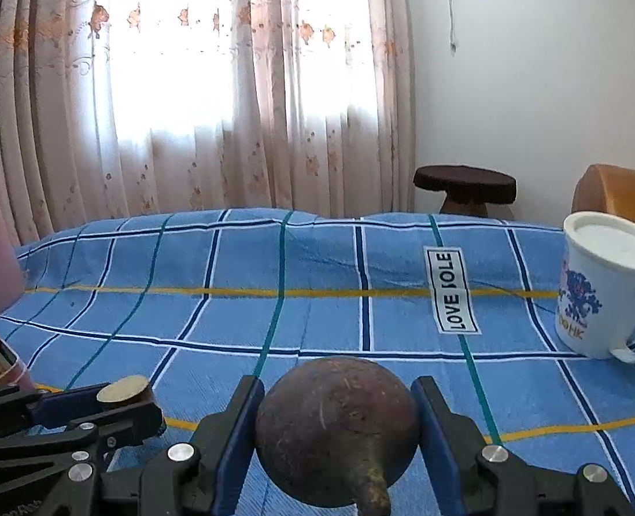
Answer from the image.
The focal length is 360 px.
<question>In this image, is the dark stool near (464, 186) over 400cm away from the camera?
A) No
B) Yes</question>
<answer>A)</answer>
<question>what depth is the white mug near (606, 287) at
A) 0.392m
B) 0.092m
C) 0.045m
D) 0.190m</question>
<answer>D)</answer>
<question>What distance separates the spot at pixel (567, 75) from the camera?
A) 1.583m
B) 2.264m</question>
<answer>A)</answer>
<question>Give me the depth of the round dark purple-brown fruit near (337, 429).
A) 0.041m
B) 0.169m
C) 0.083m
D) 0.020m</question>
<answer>C)</answer>
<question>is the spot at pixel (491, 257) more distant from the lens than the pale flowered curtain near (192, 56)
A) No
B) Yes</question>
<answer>A)</answer>
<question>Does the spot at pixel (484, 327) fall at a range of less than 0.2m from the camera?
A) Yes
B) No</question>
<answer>B)</answer>
